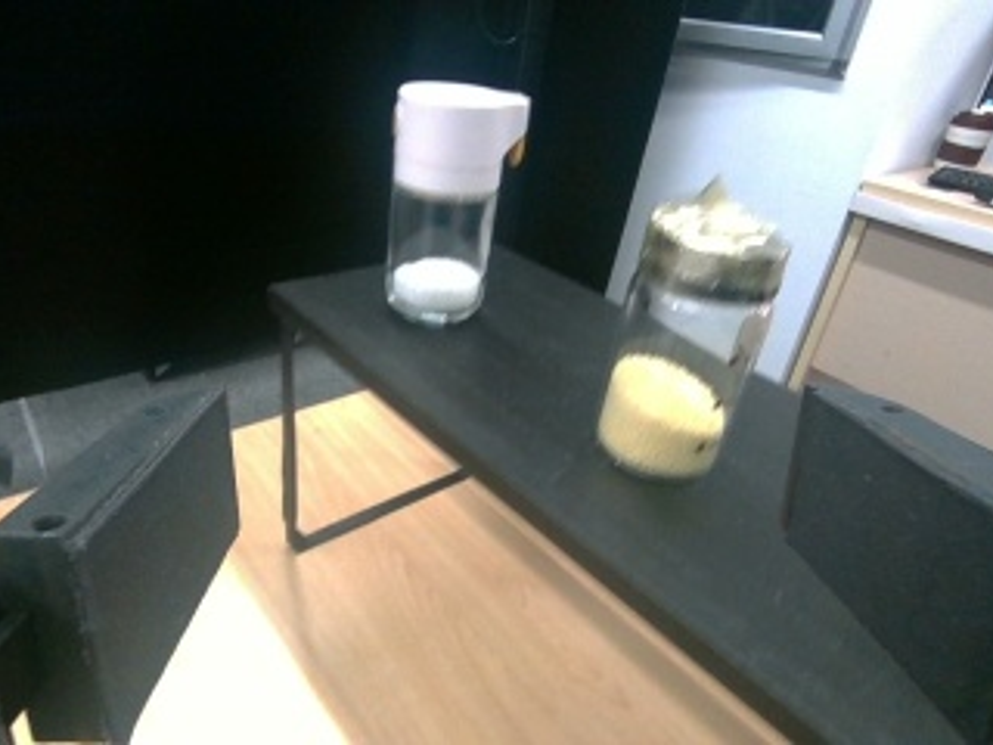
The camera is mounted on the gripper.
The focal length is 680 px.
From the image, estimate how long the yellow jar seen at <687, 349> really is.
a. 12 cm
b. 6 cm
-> a.
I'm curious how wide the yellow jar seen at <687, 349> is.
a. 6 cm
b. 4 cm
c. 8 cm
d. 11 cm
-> a.
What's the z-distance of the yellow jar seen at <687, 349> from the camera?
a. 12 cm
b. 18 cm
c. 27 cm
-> c.
